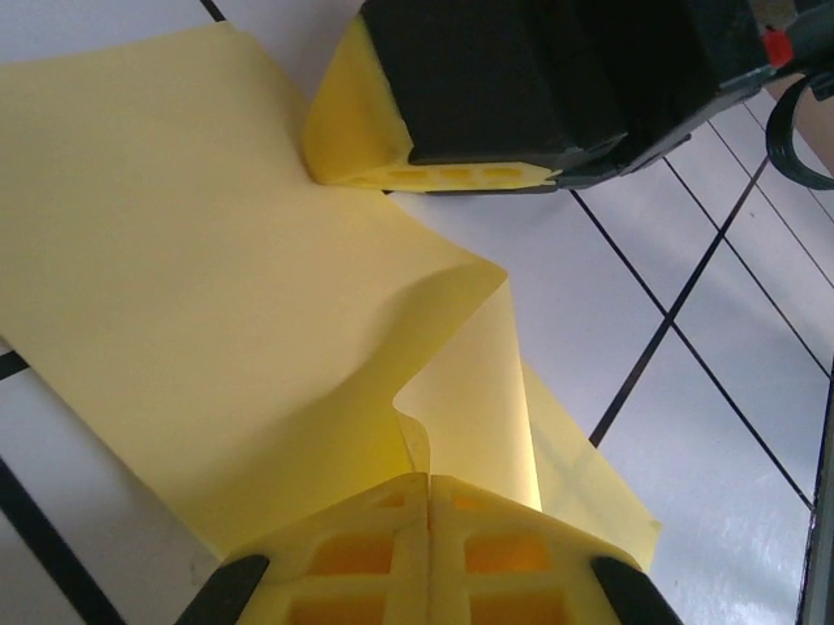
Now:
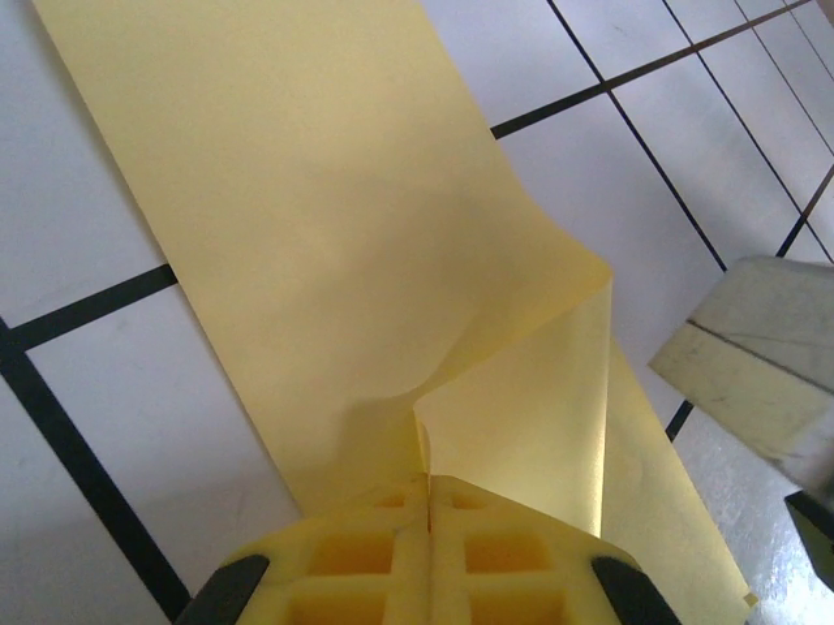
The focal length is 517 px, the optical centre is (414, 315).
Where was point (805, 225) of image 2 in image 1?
[723, 241]
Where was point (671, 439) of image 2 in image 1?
[595, 446]
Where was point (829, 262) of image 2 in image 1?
[748, 273]
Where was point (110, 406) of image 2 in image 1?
[42, 446]
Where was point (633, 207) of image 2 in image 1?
[552, 234]
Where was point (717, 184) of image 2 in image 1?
[634, 208]
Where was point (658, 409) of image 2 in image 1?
[581, 419]
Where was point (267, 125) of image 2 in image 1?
[193, 182]
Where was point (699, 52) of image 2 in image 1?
hidden
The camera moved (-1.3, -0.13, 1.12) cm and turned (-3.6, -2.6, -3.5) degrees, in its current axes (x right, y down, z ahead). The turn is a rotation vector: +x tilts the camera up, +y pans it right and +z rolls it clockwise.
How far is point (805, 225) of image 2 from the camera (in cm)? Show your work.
Match in image 1: (723, 241)
Lens distortion: small
With the camera's turn undone = (723, 241) rotated by (3.6, 2.6, 3.5) degrees = (764, 225)
Shift in x = 764 - 805 = -41 px
Pixels from centre = 764 - 414 = 350 px
Depth = (focal length * move right - pixels from centre * move ahead) / shift = (517 * (-1.3) - 350 * 1.12) / (-41) = (-672.1 - 392) / (-41) = -1064.1 / (-41) = 26.0 cm
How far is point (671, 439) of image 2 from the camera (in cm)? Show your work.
Match in image 1: (595, 446)
Lens distortion: small
With the camera's turn undone = (595, 446) rotated by (3.6, 2.6, 3.5) degrees = (611, 425)
Shift in x = 611 - 671 = -60 px
Pixels from centre = 611 - 414 = 197 px
Depth = (focal length * move right - pixels from centre * move ahead) / shift = (517 * (-1.3) - 197 * 1.12) / (-60) = (-672.1 - 220.64) / (-60) = -892.74 / (-60) = 14.9 cm
